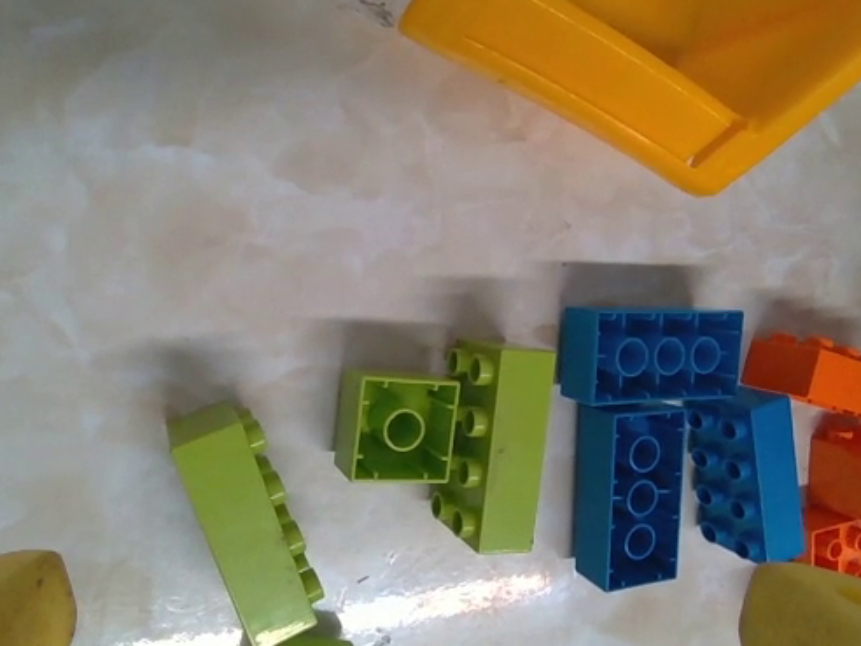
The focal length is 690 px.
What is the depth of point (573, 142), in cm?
24.2
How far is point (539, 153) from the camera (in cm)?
23.8
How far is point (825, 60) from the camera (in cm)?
19.4
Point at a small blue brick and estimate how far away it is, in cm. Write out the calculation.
Location: (630, 443)
Edges: (625, 587), (631, 406)
Apparent size = sqrt((631 - 625)^2 + (587 - 406)^2) = 181 px
Actual size ≈ 6.5 cm
Distance = focal length * actual size / apparent size = 690 * 6.5 / 181 = 24.8 cm
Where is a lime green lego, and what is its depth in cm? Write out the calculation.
Location: (487, 501)
Edges: (479, 550), (503, 345)
Apparent size = sqrt((503 - 479)^2 + (550 - 345)^2) = 206 px
Actual size ≈ 6.3 cm
Distance = focal length * actual size / apparent size = 690 * 6.3 / 206 = 21.1 cm
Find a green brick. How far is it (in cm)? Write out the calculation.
Location: (392, 417)
Edges: (339, 424), (454, 432)
Apparent size = sqrt((454 - 339)^2 + (432 - 424)^2) = 115 px
Actual size ≈ 3.5 cm
Distance = focal length * actual size / apparent size = 690 * 3.5 / 115 = 21.0 cm
